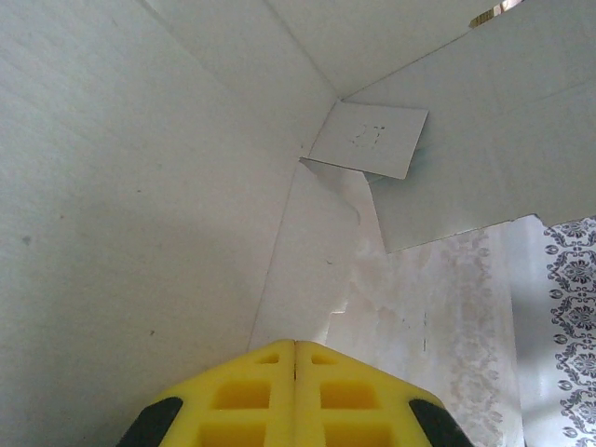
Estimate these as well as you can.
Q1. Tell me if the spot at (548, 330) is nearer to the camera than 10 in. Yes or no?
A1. no

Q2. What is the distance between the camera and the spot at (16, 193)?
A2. 6.0 cm

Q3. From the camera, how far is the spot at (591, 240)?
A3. 46.5 cm

